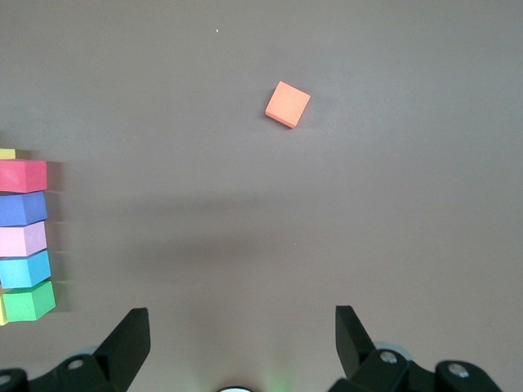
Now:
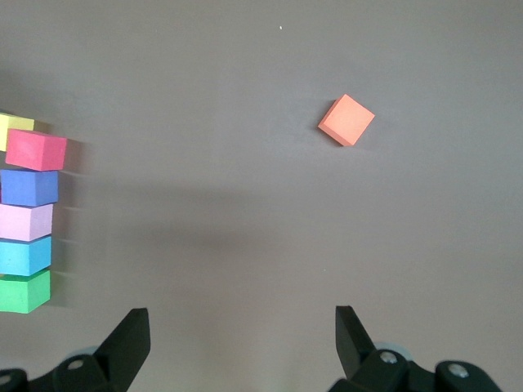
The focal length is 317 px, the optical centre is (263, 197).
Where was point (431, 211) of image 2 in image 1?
[382, 174]
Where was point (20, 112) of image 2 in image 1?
[2, 144]
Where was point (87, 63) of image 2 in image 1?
[53, 91]
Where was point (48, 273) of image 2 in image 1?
[50, 283]
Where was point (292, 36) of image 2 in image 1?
[228, 37]
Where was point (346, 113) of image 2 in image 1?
[284, 98]
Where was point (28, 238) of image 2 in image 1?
[25, 254]
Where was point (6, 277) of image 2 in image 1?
[12, 291]
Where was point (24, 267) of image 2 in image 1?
[26, 280]
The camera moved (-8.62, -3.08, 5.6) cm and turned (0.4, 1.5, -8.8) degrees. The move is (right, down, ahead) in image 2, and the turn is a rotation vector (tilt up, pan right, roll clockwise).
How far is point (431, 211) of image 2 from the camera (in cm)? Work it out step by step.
In image 1: (382, 174)
Lens distortion: small
Corrected for the turn = (382, 174) rotated by (-0.4, -1.5, 8.8) degrees = (375, 194)
Disparity in x = 375 - 431 = -56 px
Pixels from centre = 375 - 263 = 112 px
Depth = (focal length * move right - pixels from centre * move ahead) / disparity = (317 * (-8.62) - 112 * 5.6) / (-56) = (-2732.54 - 627.2) / (-56) = -3359.74 / (-56) = 60.0 cm
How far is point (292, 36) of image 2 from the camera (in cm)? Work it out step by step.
In image 1: (228, 37)
Lens distortion: small
Corrected for the turn = (228, 37) rotated by (-0.4, -1.5, 8.8) degrees = (244, 35)
Disparity in x = 244 - 292 = -48 px
Pixels from centre = 244 - 263 = -19 px
Depth = (focal length * move right - pixels from centre * move ahead) / disparity = (317 * (-8.62) - (-19) * 5.6) / (-48) = (-2732.54 - (-106.4)) / (-48) = -2626.14 / (-48) = 54.7 cm
